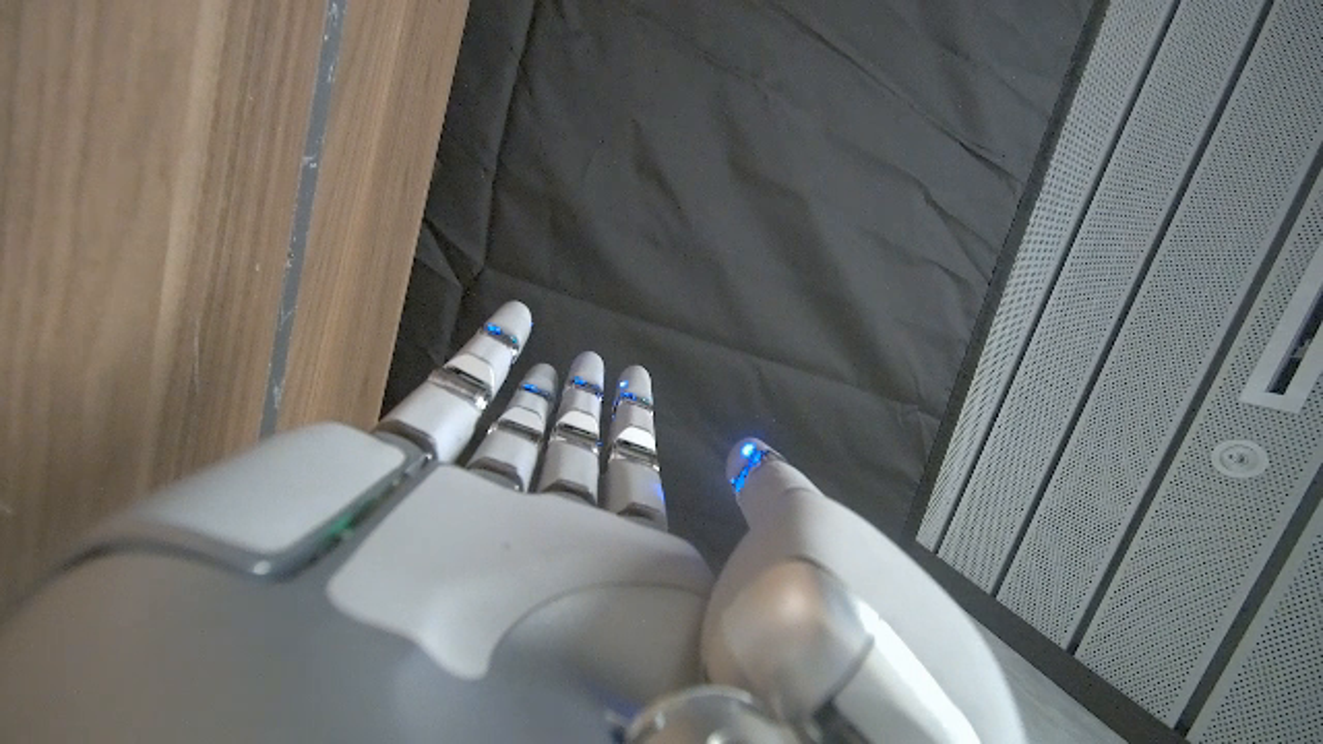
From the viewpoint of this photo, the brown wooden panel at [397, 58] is thirty centimetres away.
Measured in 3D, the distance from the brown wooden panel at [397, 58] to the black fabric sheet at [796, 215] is forty-seven centimetres.
